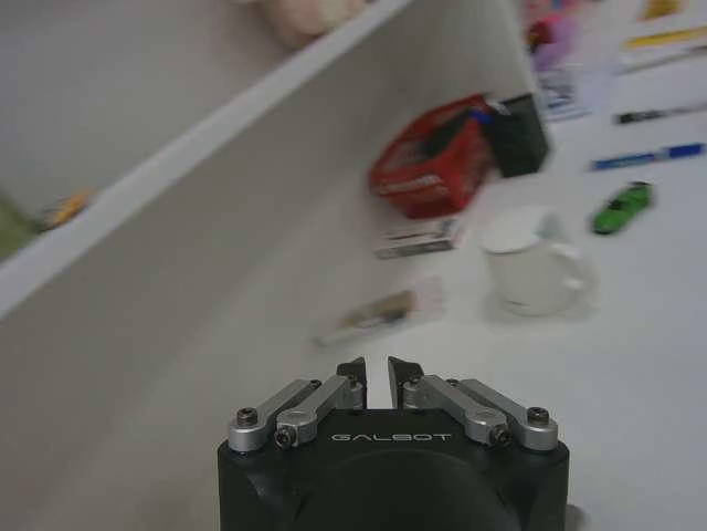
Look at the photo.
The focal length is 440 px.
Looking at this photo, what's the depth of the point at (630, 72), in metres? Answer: 0.819 metres
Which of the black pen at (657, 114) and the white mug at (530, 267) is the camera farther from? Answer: The black pen
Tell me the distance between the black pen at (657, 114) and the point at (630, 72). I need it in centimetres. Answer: 22.2 centimetres
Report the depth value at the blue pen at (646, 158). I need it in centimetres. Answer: 58.4 centimetres
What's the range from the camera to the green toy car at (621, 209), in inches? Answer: 20.3 inches
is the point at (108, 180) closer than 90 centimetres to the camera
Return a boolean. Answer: True
